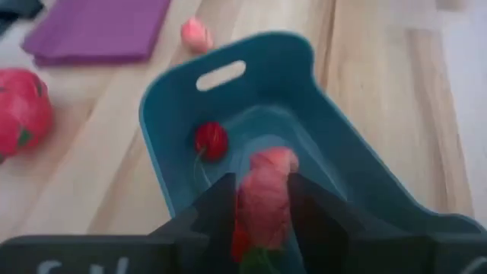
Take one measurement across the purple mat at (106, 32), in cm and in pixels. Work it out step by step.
Real size ≈ 12.1 cm
Endpoints: (31, 32), (157, 32)
Apparent size = 157 − 31 = 126 px
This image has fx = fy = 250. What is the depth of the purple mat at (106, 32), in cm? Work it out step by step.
Distance from the camera = focal length × real size / apparent size = 250 × 12.1 / 126 = 24.0 cm
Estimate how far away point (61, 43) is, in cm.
23.6
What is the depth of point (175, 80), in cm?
14.2
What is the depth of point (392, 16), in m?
0.235
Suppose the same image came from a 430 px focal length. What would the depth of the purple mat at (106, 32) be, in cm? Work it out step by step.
Distance from the camera = focal length × real size / apparent size = 430 × 12.1 / 126 = 41.3 cm
